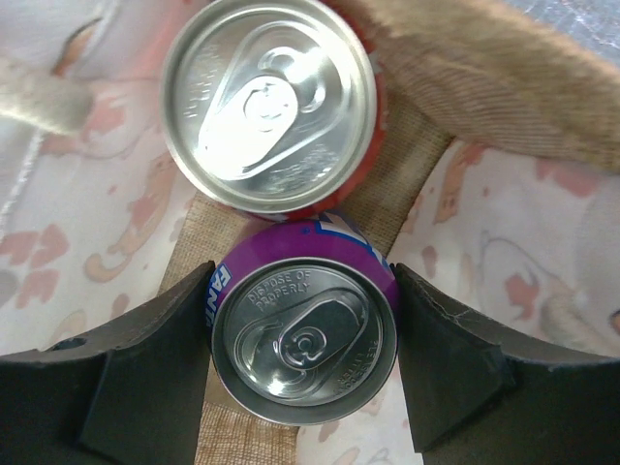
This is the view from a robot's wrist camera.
Distance of pixel [493, 163] from camera < 20cm?
Yes
What's the range from the camera to pixel [276, 268] in centimetres? Leave out the unit.
10.3
Distance of pixel [322, 124] from the lens in centimetres? Leave out the unit.
9.7
